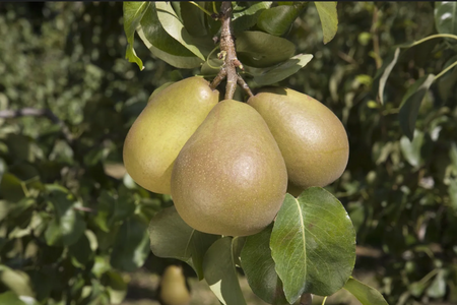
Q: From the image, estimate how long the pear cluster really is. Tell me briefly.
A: Probably 6.0 inches.
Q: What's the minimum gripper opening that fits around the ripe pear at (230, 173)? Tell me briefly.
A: About 2.9 inches, judging by the image.
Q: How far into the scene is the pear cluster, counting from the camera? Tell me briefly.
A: Around 19.8 inches.
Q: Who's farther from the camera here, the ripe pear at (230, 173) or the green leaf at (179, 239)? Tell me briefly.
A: Farther: the green leaf
